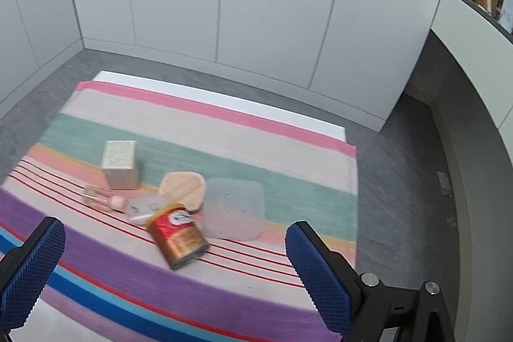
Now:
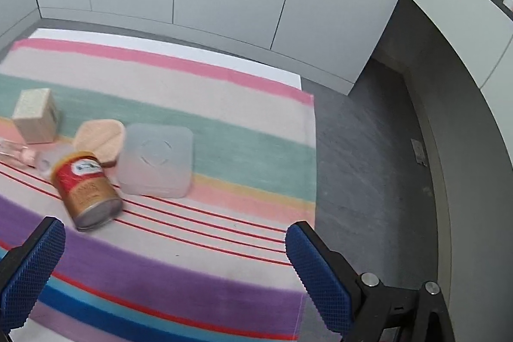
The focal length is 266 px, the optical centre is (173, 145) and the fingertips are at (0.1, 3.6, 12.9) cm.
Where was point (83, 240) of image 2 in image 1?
[171, 277]
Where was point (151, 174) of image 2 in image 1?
[231, 221]
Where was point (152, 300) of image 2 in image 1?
[227, 323]
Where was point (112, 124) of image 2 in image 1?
[194, 177]
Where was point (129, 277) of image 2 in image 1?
[209, 305]
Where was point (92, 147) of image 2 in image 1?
[177, 197]
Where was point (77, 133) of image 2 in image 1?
[161, 183]
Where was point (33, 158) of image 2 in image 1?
[121, 205]
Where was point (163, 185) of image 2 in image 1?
[240, 230]
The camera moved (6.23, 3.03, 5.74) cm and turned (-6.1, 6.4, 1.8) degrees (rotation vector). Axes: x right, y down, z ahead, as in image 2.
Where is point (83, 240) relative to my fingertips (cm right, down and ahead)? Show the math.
Match in image 1: (171, 277)
Lens distortion: too large to triangulate
Estimated depth ≈ 25.5 cm
Right of the camera ≈ -9.4 cm
Down from the camera ≈ 10.0 cm
From the fingertips = (right, down, depth) - fingertips = (-9.4, 10.0, 25.5) - (0.1, 3.6, 12.9) = (-9.5, 6.4, 12.6) cm
Is that point where the fingertips would close? no
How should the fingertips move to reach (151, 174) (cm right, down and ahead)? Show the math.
Match in image 1: (231, 221)
Lens distortion: too large to triangulate
Estimated depth ≈ 27.5 cm
Right of the camera = (x - centre x) × depth / focal length = (151 - 173) × 27.5 / 266 = -2.3 cm
Down from the camera = (y - centre y) × depth / focal length = (174 - 145) × 27.5 / 266 = 3.0 cm
From the fingertips = (right, down, depth) - fingertips = (-2.3, 3.0, 27.5) - (0.1, 3.6, 12.9) = (-2.4, -0.6, 14.6) cm
Is that point where the fingertips would close? no
